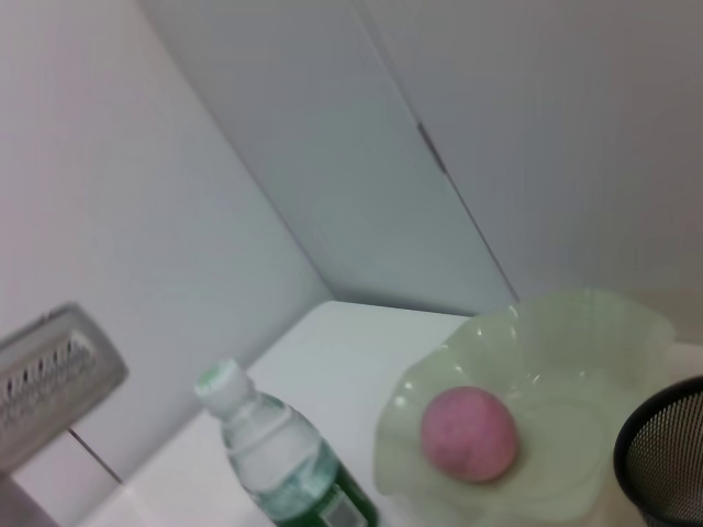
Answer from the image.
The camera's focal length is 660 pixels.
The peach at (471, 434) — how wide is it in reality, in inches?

2.7

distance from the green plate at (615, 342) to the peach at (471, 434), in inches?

4.8

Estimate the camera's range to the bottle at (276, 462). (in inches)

16.3

